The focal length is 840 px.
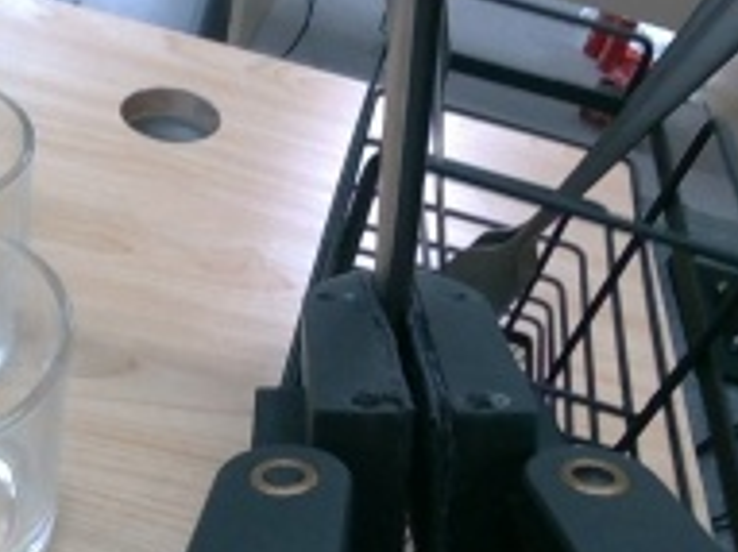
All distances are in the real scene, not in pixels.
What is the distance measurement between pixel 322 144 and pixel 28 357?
0.23 metres

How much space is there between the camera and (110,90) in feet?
1.38

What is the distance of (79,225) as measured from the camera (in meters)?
0.34

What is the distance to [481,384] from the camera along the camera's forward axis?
8.0cm

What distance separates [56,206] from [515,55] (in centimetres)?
194.0

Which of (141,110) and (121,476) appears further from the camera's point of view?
(141,110)

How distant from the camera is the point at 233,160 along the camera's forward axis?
40.2 centimetres

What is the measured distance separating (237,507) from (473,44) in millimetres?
2174

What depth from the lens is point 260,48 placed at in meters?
1.81

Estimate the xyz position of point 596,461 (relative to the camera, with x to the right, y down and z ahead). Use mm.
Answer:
(20, 16, 74)

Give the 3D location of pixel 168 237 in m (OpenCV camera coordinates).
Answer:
(-0.085, -0.016, 0.349)

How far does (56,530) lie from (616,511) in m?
0.21

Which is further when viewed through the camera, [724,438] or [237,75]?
[237,75]

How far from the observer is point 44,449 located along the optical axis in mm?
193

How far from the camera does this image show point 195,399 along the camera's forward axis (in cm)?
29.0

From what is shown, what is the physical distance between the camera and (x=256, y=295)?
33.7 centimetres

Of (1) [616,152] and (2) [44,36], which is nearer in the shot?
(1) [616,152]
